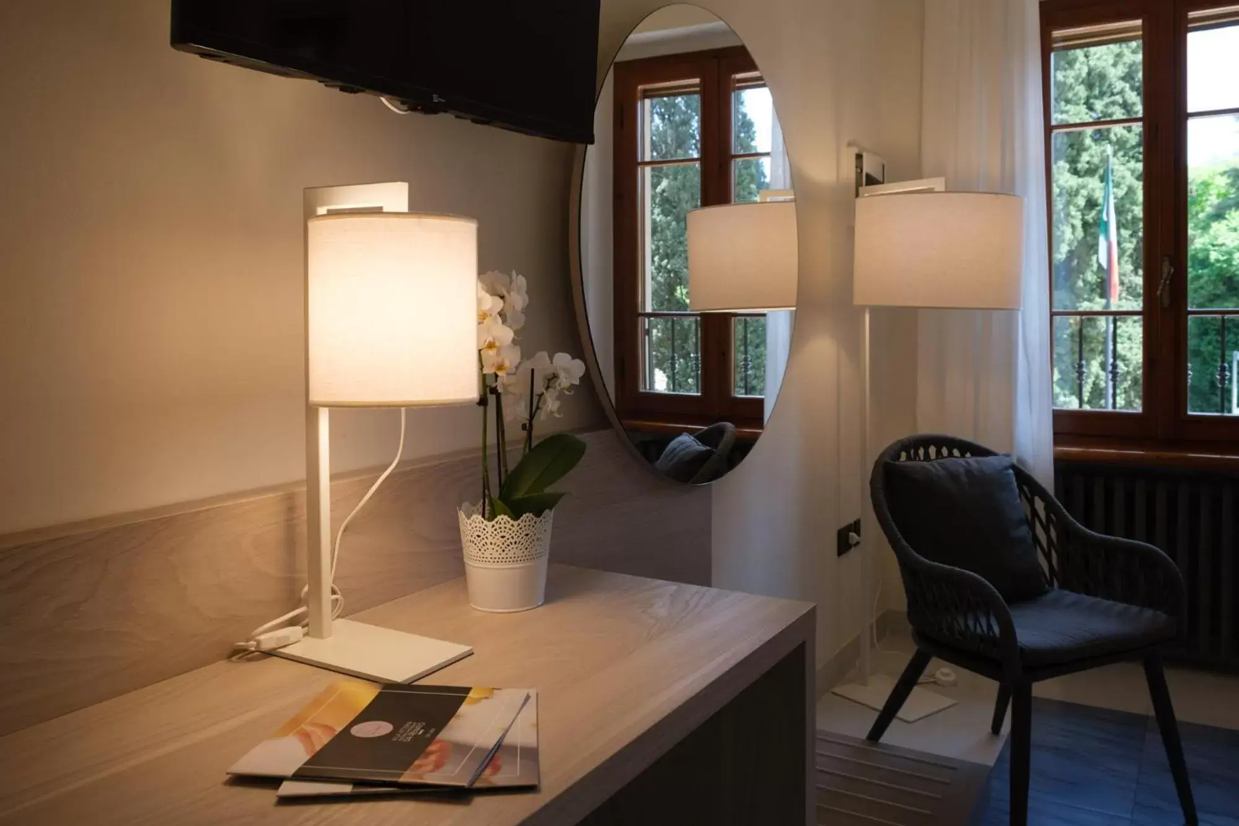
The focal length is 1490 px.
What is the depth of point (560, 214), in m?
2.58
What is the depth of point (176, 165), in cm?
195.3
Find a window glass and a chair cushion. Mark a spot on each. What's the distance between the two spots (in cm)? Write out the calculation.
Window glass: pixel (1088, 220), depth ≈ 423.6 cm
Chair cushion: pixel (967, 520), depth ≈ 330.4 cm
Gap across the image ≈ 96.3 cm
Depth gap = 423.6 - 330.4 = 93.2 cm
Distance = √(gap across the image² + depth gap²) = √(96.3² + 93.2²) = 134.0 cm
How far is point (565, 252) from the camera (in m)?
2.60
